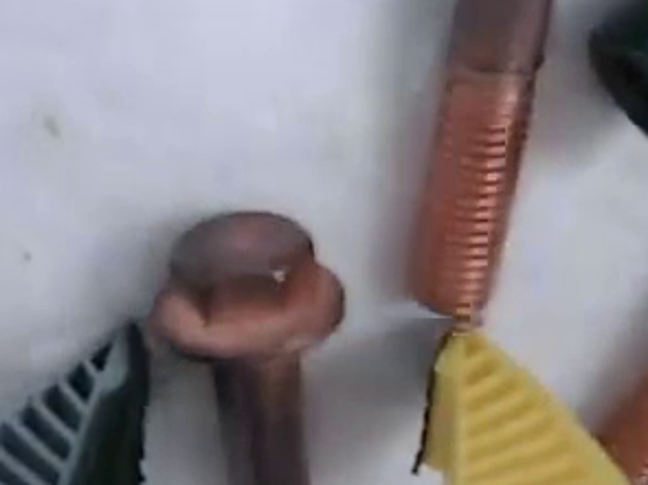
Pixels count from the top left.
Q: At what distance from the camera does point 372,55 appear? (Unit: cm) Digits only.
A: 12
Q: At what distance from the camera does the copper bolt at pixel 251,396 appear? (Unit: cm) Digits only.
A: 12
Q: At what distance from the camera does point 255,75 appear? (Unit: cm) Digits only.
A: 12
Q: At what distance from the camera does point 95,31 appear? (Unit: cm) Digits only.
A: 11
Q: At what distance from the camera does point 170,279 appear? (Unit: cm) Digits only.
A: 12
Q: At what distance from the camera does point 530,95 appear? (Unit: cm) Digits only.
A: 12
